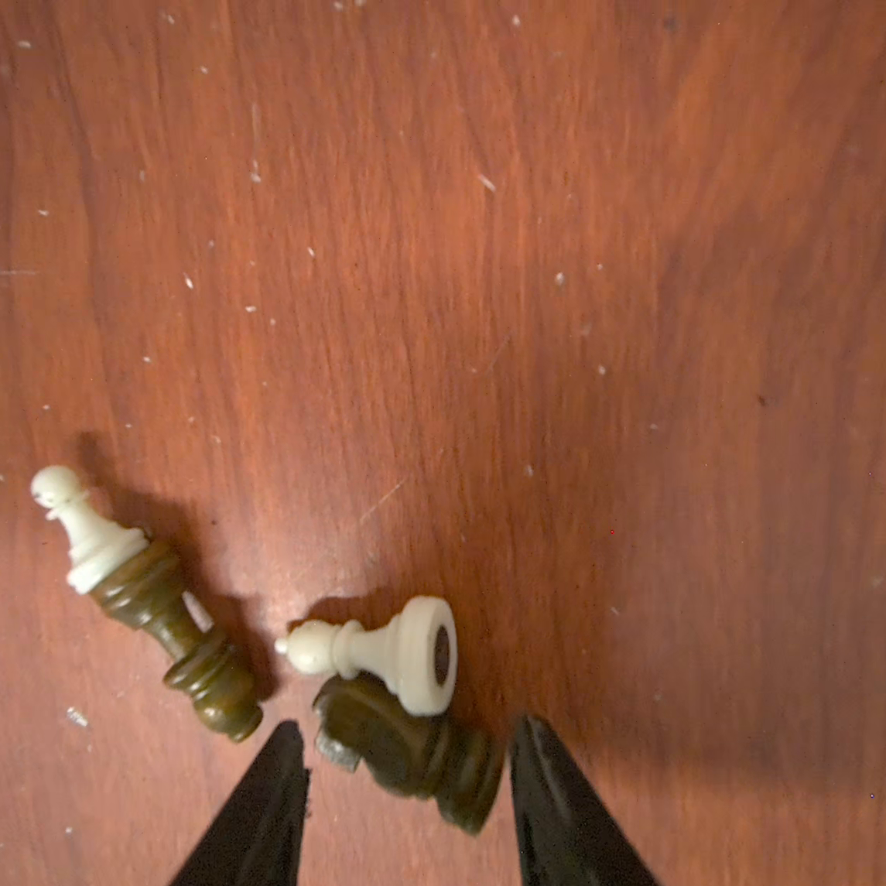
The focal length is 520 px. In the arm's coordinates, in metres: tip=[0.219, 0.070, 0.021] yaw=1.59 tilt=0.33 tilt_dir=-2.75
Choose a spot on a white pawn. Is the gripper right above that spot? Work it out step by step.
White pawn: pixel (84, 513)
Where the gripper would land: (422, 751)
Error right in the picture ~ -0.070 m
Error up in the picture ~ 0.037 m
Picture right, in the arm's axes = (cos(yaw), sin(yaw)) = (cos(1.59), sin(1.59)) = (-0.019, 1.000)
Picture up, in the arm's axes = (-sin(yaw), cos(yaw)) = (-1.000, -0.019)
Move = error right * picture right + error up * picture up = -0.070 * (-0.019, 1.000) + 0.037 * (-1.000, -0.019) = (-0.036, -0.071) m
Target = tip + move = (0.219, 0.070) + (-0.036, -0.071) = (0.183, -0.001) m
Distance to move = sqrt((-0.036)**2 + (-0.071)**2) = 0.080 m
Lined up (within 0.02 m)? 0.080 >= 0.02, so no
